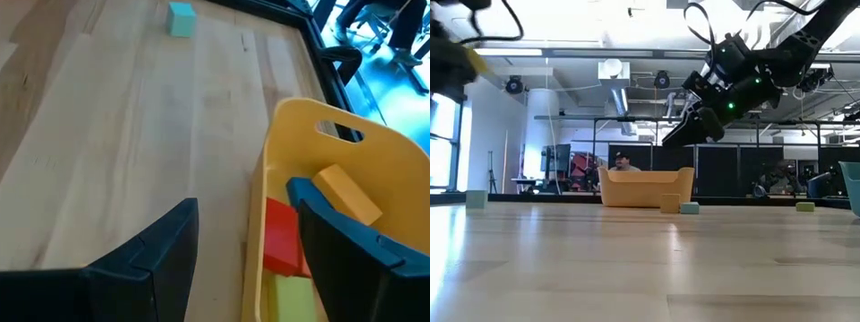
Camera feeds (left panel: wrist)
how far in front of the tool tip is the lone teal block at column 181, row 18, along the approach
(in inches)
12.3 in
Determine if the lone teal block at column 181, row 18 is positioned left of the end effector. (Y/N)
Y
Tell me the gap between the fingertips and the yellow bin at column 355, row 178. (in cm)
20.6 cm
